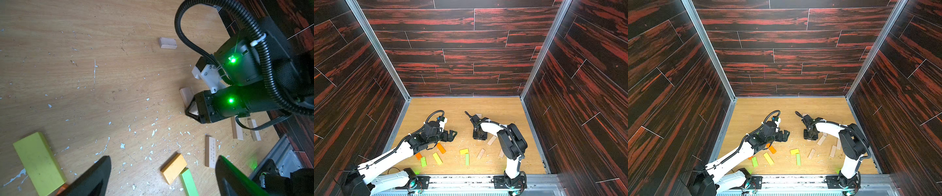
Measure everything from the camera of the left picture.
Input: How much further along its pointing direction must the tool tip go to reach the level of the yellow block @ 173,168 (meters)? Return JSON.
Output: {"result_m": 0.094}
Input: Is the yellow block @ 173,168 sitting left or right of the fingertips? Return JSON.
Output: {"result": "right"}
